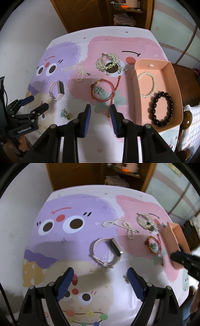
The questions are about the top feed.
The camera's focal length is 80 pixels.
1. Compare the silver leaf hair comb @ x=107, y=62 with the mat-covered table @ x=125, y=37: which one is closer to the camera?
The closer one is the silver leaf hair comb.
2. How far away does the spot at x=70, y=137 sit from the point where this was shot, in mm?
That's 53 millimetres.
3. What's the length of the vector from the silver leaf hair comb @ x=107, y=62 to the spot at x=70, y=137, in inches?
Roughly 9.0 inches.
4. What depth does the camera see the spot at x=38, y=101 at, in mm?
Maybe 231 millimetres.
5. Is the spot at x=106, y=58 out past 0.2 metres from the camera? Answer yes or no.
yes
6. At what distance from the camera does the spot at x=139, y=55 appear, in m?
Roughly 0.230 metres from the viewpoint.
